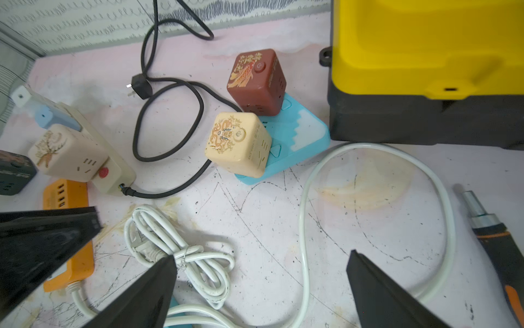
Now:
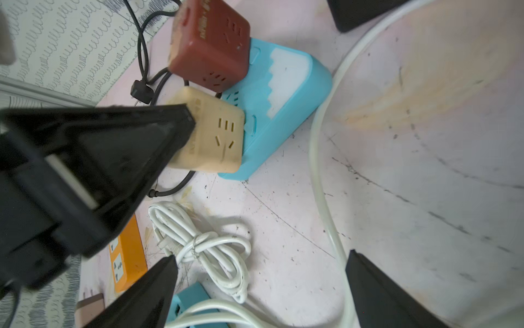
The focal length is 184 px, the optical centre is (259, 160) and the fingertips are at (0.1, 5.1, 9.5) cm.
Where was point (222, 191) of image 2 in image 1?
[214, 211]
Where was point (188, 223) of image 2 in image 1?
[175, 232]
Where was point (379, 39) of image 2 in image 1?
[348, 152]
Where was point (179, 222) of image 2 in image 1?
[169, 230]
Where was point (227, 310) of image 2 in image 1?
[203, 314]
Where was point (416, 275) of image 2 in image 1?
[341, 296]
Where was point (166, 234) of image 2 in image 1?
[147, 238]
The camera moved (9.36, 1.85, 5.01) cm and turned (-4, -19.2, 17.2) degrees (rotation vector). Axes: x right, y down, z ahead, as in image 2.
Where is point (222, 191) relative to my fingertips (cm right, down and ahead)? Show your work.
In image 1: (214, 211)
Lens distortion: small
Without the rotation = (214, 211) rotated by (4, 19.2, -17.2) degrees = (291, 199)
Disparity in x = 291 - 222 = 69 px
Pixels from centre = 291 - 259 = 32 px
Depth = (focal length · move right - pixels from centre · move ahead) / disparity = (184 · 9.36 - 32 · 5.01) / 69 = (1722.24 - 160.32) / 69 = 1561.92 / 69 = 22.6 cm
Right of the camera ≈ -4.5 cm
Down from the camera ≈ 3.5 cm
Offset = (right, down, depth) - fingertips = (-4.5, 3.5, 22.6) - (0.1, 5.1, 9.5) = (-4.6, -1.6, 13.1) cm
Would closing now pinch that exact spot? no
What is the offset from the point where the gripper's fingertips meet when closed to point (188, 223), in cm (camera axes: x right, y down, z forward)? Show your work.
In image 1: (175, 232)
Lens distortion: small
Without the rotation = (175, 232) rotated by (4, 19.2, -17.2) degrees = (262, 224)
Disparity in x = 262 - 188 = 74 px
Pixels from centre = 262 - 259 = 3 px
Depth = (focal length · move right - pixels from centre · move ahead) / disparity = (184 · 9.36 - 3 · 5.01) / 74 = (1722.24 - 15.03) / 74 = 1707.21 / 74 = 23.1 cm
Right of the camera ≈ -8.8 cm
Down from the camera ≈ 7.3 cm
Offset = (right, down, depth) - fingertips = (-8.8, 7.3, 23.1) - (0.1, 5.1, 9.5) = (-8.9, 2.2, 13.6) cm
Would closing now pinch that exact spot? no
